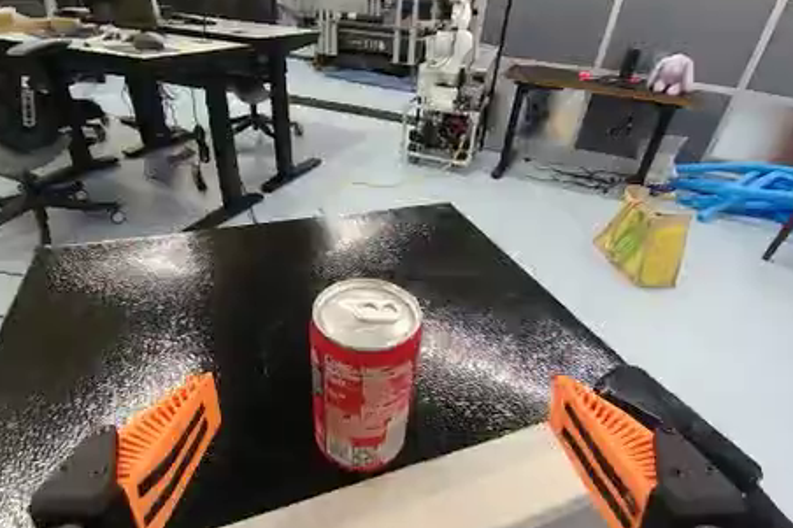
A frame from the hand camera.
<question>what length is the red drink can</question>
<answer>11.4 cm</answer>
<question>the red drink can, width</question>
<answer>5.2 cm</answer>
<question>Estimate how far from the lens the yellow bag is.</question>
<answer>187.8 cm</answer>
